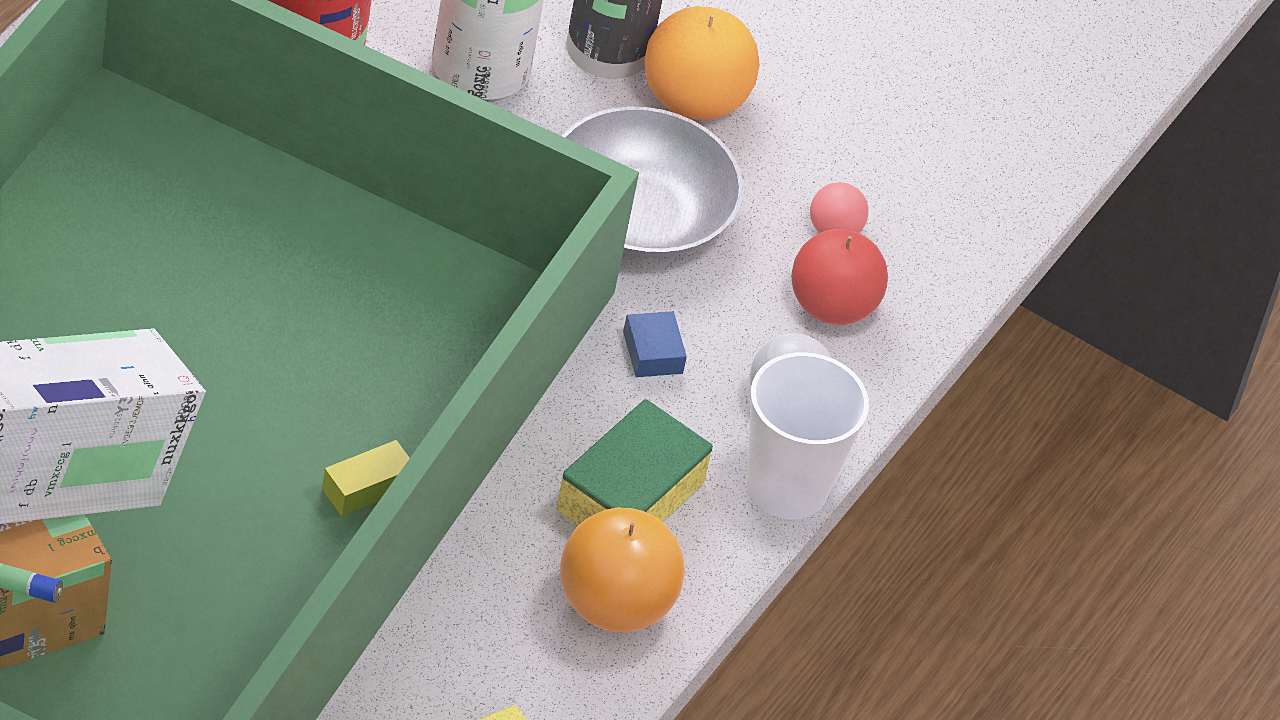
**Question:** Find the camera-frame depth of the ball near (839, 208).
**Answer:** 3.5 metres.

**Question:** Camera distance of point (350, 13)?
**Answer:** 3.5 metres.

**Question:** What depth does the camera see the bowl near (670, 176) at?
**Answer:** 3.5 metres.

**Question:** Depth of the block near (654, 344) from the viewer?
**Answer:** 3.4 metres.

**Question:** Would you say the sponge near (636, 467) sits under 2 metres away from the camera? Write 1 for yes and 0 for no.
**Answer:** 0

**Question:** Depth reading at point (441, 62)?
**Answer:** 3.6 metres.

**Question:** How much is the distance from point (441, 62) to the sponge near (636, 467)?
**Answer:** 0.4 metres.

